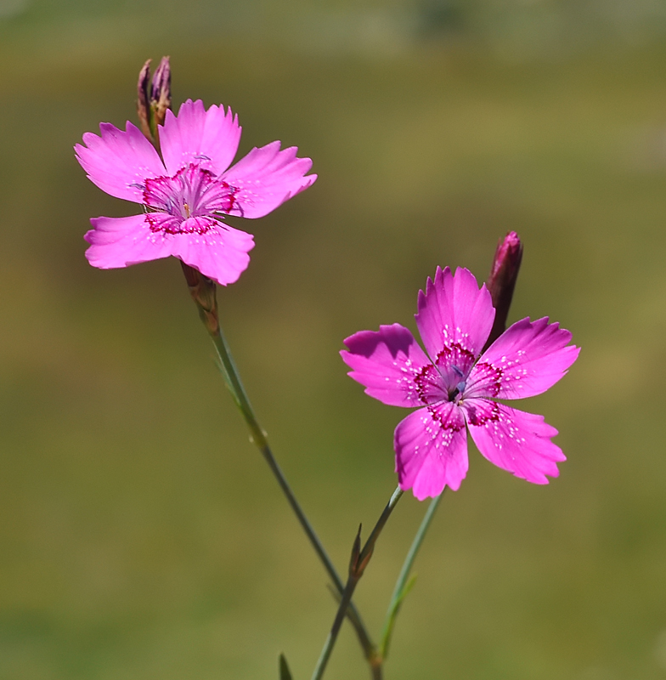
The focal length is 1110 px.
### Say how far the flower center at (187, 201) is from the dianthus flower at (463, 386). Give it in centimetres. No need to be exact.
3 centimetres

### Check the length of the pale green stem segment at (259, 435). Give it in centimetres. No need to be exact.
3 centimetres

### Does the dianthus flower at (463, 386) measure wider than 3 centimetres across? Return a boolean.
false

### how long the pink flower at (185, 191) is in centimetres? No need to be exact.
2 centimetres

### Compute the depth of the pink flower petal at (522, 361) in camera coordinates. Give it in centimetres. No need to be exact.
8 centimetres

